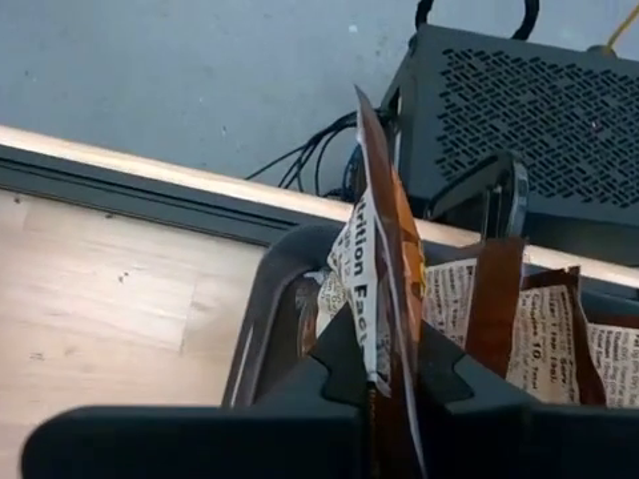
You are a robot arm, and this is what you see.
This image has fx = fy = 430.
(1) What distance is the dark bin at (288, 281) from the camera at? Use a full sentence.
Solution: The dark bin at (288, 281) lies at roughly 15.7 cm from the camera.
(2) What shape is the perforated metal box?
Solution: rectangular, box-shaped
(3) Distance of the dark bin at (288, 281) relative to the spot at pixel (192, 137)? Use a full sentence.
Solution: The real-world distance between the spot at pixel (192, 137) and the dark bin at (288, 281) is approximately 100.9 cm.
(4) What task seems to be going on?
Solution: The gripper is picking up a packaged snack from, or placing it into, a dark bin.
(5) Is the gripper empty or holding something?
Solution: holding something
